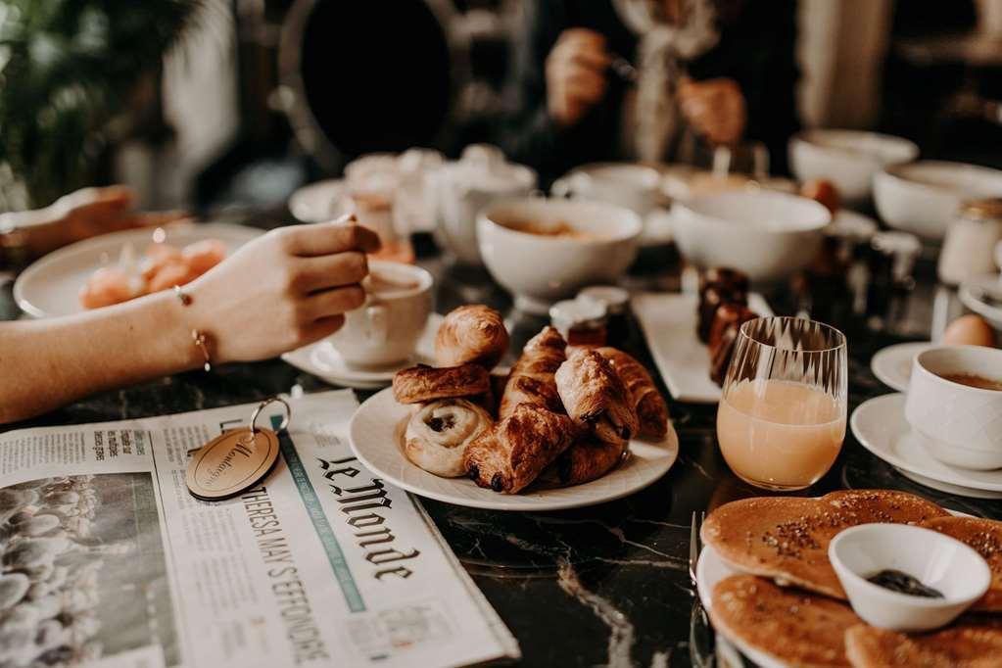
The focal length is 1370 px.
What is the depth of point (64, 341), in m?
0.965
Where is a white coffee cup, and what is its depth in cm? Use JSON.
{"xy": [613, 185], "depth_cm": 134.4}
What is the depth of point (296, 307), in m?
0.982
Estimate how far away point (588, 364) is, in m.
0.884
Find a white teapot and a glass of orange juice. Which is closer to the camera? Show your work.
White teapot: at (473, 195), depth ≈ 126.4 cm
Glass of orange juice: at (785, 402), depth ≈ 88.3 cm
Comparison: 88.3 < 126.4
Answer: glass of orange juice
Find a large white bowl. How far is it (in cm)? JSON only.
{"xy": [555, 256], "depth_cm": 114.8}
